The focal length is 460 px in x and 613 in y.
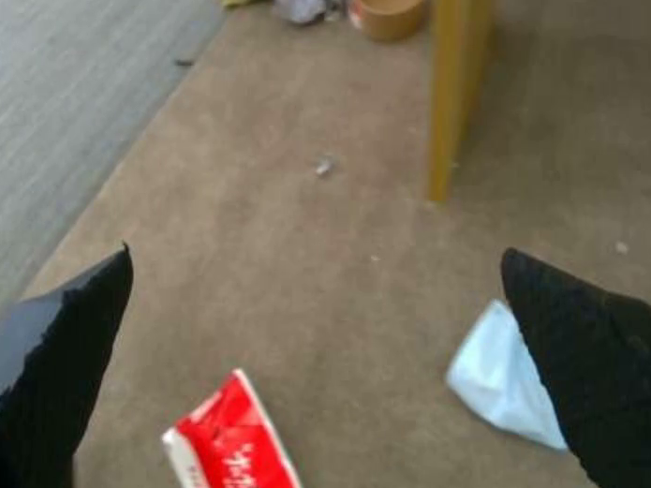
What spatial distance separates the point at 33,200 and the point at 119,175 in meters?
0.171

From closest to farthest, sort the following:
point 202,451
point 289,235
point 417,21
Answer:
point 202,451 < point 289,235 < point 417,21

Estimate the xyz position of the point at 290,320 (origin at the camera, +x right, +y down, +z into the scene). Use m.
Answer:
(-0.047, 0.076, 0.592)

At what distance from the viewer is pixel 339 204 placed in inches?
27.25

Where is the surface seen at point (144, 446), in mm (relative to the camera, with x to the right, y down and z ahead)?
(-217, 182, 520)

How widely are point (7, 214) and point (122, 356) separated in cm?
40.5

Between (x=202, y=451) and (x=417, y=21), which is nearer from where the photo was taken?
(x=202, y=451)

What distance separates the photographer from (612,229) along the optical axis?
23.74 inches

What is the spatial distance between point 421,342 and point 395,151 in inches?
10.69

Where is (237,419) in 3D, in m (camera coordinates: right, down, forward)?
(-0.096, 0.143, 0.483)

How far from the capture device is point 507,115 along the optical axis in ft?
2.449

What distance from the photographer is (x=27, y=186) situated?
831 mm

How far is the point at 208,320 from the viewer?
0.608 meters

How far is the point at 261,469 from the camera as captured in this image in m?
0.446

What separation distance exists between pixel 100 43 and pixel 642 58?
112.4 cm

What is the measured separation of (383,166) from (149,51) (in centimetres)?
64.8

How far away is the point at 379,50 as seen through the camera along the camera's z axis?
90.0 cm

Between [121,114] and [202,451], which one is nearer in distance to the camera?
[202,451]

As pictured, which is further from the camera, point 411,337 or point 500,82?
point 500,82

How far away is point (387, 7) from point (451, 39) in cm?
43.0

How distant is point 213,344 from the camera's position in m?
0.586

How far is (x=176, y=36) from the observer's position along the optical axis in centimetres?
106.8

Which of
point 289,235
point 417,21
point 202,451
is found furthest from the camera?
point 417,21
